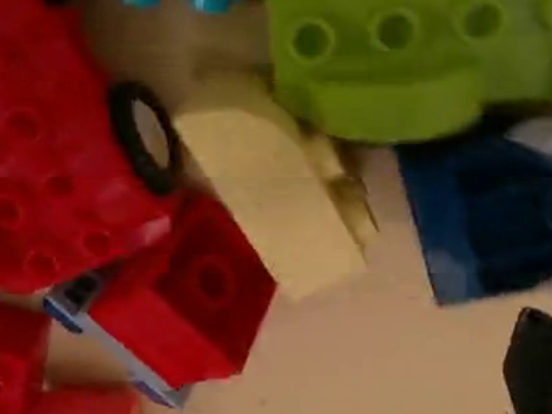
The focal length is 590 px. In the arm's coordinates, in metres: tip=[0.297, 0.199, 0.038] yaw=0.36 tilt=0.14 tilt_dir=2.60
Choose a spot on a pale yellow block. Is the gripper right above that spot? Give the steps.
Pale yellow block: pixel (269, 189)
Where the gripper would land: (233, 247)
Error right in the image ≈ 0.007 m
Error up in the image ≈ 0.013 m
Image right, in the arm's axes = (cos(yaw), sin(yaw)) = (cos(0.36), sin(0.36)) = (0.936, 0.352)
Image up, in the arm's axes = (-sin(yaw), cos(yaw)) = (-0.352, 0.936)
Move = error right × image right + error up × image up = 0.007 × (0.936, 0.352) + 0.013 × (-0.352, 0.936) = (0.002, 0.015) m
New position = tip + move = (0.297, 0.199) + (0.002, 0.015) = (0.299, 0.214) m
Distance to move = √(0.002² + 0.015²) = 0.015 m
Lined up (within 0.02 m)? 0.015 < 0.02, so yes
